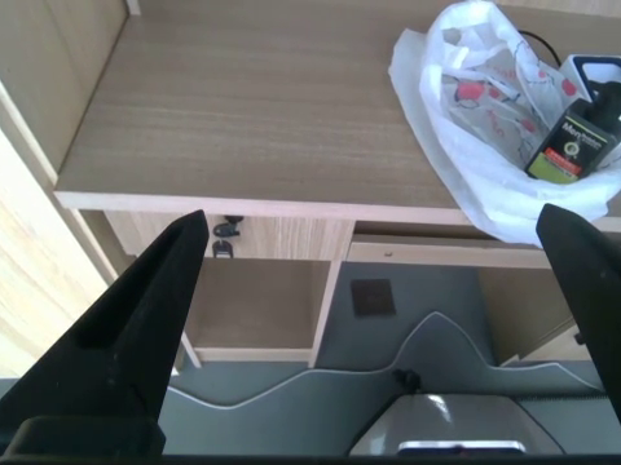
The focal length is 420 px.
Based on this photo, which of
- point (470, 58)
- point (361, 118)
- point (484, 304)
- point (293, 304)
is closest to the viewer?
point (361, 118)

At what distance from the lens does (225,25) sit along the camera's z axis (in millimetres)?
636

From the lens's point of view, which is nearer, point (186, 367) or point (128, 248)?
point (128, 248)

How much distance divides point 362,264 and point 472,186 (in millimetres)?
796

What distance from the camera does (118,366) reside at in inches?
3.13

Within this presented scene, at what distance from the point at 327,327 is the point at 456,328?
34.7 centimetres

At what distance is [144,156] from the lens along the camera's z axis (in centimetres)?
47.4

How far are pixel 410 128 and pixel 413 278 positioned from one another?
2.424ft

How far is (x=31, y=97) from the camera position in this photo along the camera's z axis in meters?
0.404

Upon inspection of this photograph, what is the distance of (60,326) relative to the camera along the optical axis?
0.722 metres

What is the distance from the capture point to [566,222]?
112mm

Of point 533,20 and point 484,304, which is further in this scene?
point 484,304

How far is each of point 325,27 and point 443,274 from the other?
0.808 metres

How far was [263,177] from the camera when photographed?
471 millimetres

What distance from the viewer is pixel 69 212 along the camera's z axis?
0.486 metres

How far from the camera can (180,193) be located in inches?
17.65

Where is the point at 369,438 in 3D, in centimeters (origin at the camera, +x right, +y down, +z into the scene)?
(12.9, 44.7, 90.7)

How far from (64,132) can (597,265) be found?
0.499 metres

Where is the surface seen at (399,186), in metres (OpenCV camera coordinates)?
(0.102, -0.051, 0.482)

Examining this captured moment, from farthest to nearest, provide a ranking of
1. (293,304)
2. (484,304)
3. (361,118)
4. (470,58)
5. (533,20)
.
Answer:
(484,304), (293,304), (533,20), (470,58), (361,118)

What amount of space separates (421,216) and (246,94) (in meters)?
0.268

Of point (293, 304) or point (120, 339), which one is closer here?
point (120, 339)

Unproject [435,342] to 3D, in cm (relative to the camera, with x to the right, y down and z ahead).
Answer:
(33.1, 29.3, 110.5)
